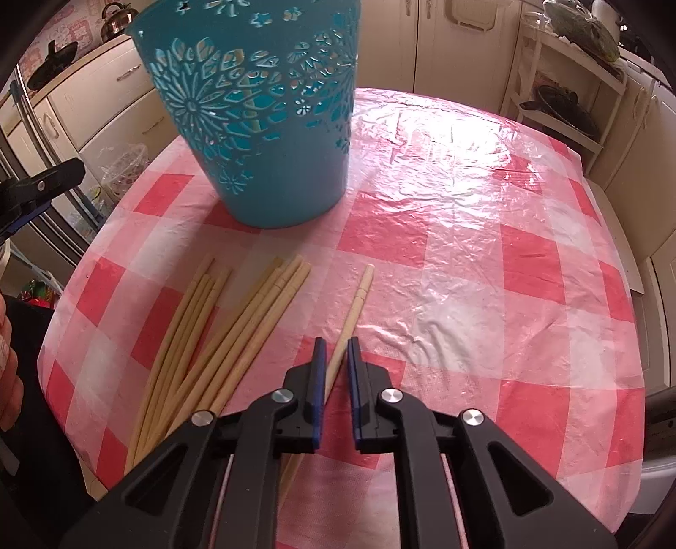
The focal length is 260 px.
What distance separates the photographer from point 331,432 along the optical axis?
0.110 metres

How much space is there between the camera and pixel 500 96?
668mm

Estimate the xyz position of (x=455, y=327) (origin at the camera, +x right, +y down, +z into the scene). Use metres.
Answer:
(0.064, 0.024, 0.131)

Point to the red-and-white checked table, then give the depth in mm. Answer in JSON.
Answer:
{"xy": [486, 262], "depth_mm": 149}

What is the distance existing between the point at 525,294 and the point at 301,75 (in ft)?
0.569

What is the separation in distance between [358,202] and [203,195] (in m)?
0.136

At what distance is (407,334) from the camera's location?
0.132 m

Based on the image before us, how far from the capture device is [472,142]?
0.703 feet

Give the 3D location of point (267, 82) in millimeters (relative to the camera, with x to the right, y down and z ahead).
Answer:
(-29, -82, 80)

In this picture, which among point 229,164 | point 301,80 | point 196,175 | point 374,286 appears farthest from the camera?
point 196,175

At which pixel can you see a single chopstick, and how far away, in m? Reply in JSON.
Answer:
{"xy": [353, 308], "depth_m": 0.141}

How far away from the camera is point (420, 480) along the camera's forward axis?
4.4cm

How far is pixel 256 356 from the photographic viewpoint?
131 mm

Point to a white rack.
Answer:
(566,85)

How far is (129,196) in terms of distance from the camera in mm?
209

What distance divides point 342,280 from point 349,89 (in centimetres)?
11.0

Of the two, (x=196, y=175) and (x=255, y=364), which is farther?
(x=196, y=175)

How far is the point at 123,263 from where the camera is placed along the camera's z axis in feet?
0.549

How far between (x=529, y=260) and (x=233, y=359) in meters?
0.201

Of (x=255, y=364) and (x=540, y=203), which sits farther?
(x=540, y=203)

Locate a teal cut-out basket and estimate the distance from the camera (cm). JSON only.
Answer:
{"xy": [262, 110], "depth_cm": 9.2}
